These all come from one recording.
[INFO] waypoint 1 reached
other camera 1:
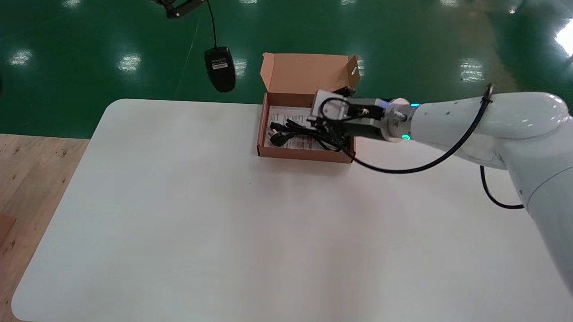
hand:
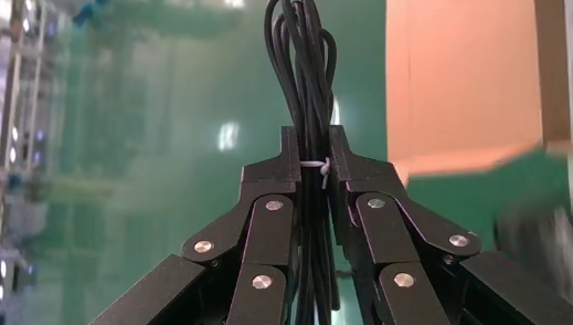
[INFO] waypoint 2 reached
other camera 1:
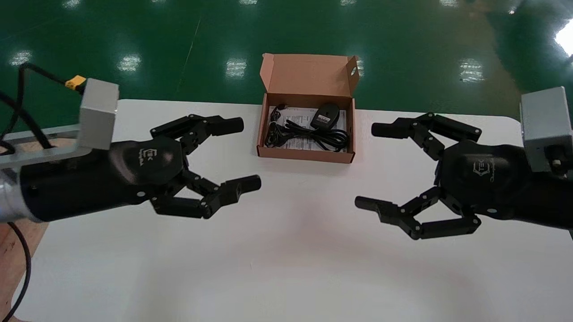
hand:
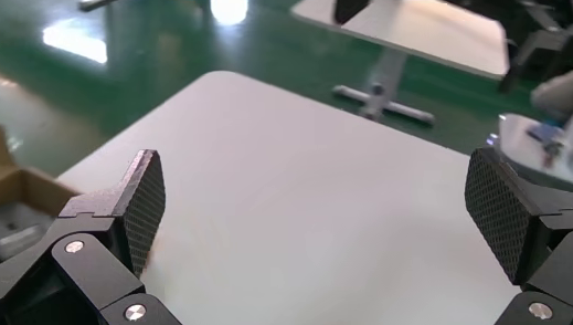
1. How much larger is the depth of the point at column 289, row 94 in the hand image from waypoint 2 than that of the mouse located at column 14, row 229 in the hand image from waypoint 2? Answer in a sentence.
I'd say 457 millimetres.
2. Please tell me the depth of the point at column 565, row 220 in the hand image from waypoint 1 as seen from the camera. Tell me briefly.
452 millimetres, roughly.
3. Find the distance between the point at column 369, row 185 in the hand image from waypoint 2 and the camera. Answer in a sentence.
I'd say 733 millimetres.
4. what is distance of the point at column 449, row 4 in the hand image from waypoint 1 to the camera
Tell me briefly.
510 millimetres or so.
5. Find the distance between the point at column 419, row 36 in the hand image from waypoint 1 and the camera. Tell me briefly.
About 543 millimetres.
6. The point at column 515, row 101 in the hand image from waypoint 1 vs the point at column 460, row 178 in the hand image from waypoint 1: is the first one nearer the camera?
Yes
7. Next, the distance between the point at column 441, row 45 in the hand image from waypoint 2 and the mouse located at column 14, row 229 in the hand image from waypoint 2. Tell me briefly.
About 1138 millimetres.
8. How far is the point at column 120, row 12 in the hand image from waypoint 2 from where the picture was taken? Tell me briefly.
Close to 3007 millimetres.
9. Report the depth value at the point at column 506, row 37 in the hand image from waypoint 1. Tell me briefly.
Depth: 456 millimetres.
